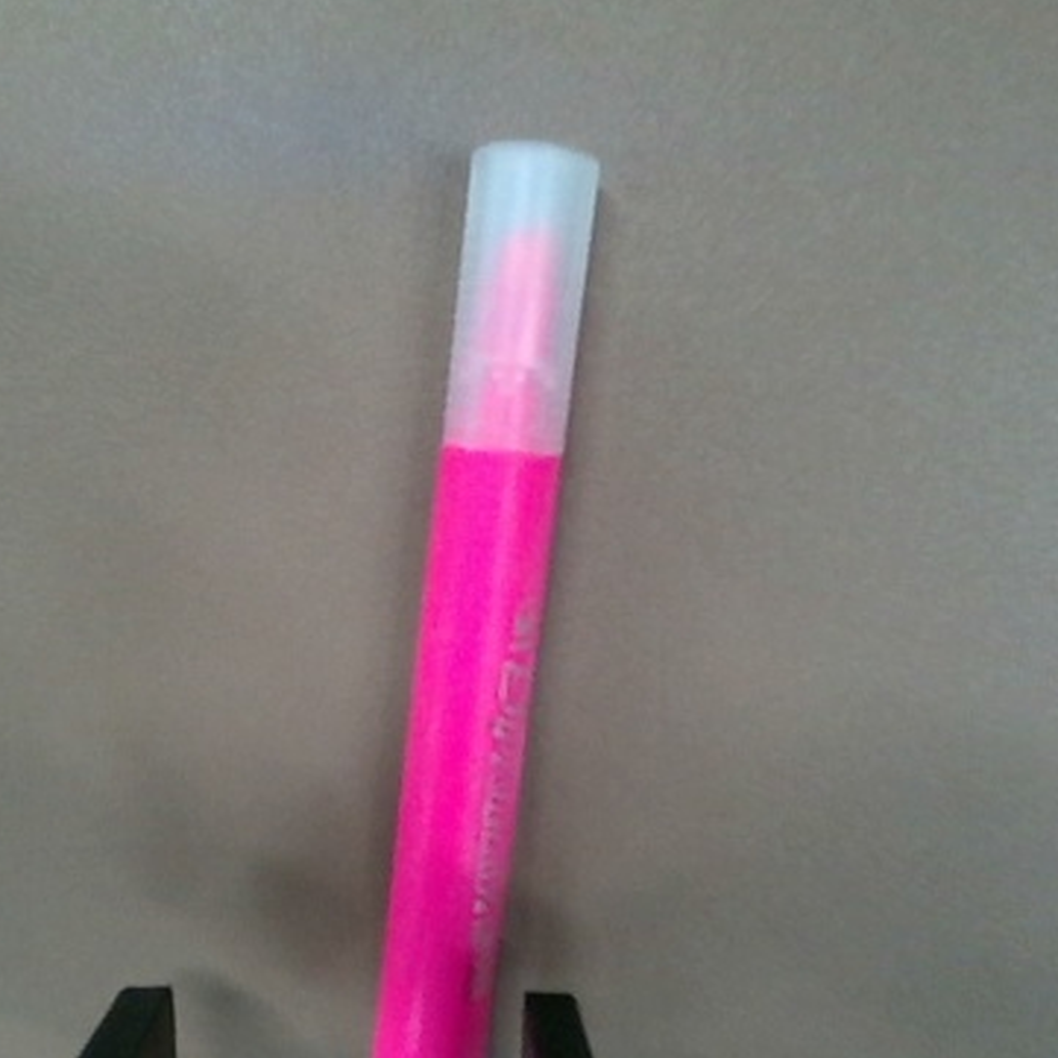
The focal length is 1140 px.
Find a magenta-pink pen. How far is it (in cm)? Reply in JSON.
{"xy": [482, 728], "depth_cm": 14.3}
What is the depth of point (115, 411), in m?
0.150
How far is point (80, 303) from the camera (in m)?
0.148
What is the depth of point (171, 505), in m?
0.152
